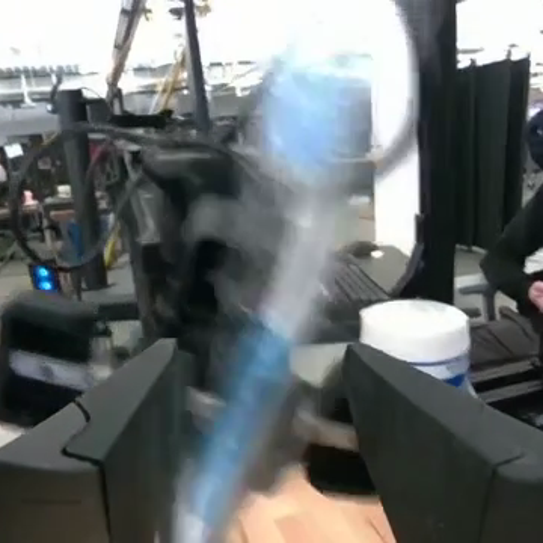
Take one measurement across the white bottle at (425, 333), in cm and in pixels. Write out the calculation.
Actual span ~ 10.5 cm
Edges: (369, 308), (468, 352)
Span in the image = sqrt((468 - 369)**2 + (352 - 308)**2) = 108 px
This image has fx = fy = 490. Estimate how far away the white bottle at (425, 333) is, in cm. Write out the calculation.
Depth = focal length * actual span / span in the image = 490 * 10.5 / 108 = 47.6 cm
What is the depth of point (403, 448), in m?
0.080
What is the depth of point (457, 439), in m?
0.065
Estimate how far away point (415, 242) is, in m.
0.559
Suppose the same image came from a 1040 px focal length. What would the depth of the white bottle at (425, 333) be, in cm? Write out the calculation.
Depth = focal length * actual span / span in the image = 1040 * 10.5 / 108 = 101.1 cm
